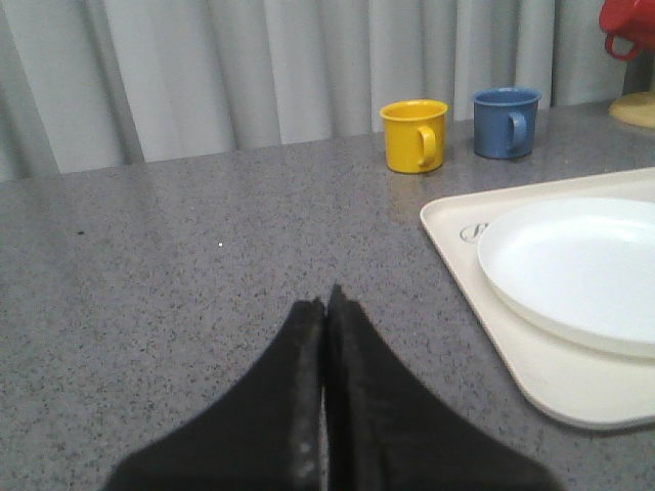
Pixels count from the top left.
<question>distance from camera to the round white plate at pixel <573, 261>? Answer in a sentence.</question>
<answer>In this image, the depth of the round white plate at pixel <573, 261> is roughly 15.0 inches.</answer>
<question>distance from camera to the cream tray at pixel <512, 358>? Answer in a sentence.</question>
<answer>In this image, the depth of the cream tray at pixel <512, 358> is roughly 11.3 inches.</answer>
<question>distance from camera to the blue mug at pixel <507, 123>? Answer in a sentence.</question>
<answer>In this image, the depth of the blue mug at pixel <507, 123> is roughly 21.9 inches.</answer>
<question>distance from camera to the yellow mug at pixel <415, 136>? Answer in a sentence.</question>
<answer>In this image, the depth of the yellow mug at pixel <415, 136> is roughly 21.6 inches.</answer>
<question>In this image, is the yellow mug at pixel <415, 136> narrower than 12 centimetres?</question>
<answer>Yes</answer>
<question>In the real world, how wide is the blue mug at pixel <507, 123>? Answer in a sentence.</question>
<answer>Edge to edge, the blue mug at pixel <507, 123> spans 2.6 inches.</answer>
